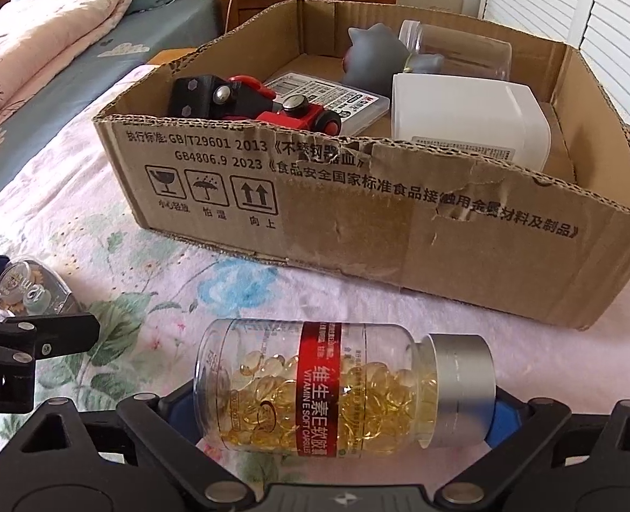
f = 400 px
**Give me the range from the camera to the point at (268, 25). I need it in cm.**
28.5

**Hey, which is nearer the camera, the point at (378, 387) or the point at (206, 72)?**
point at (378, 387)

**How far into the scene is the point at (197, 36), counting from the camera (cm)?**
87.2

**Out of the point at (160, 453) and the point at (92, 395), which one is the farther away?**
point at (92, 395)

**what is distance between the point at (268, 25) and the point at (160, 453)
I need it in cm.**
31.3

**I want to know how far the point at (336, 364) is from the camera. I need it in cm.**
10.4

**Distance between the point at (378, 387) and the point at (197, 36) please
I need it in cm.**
101.9

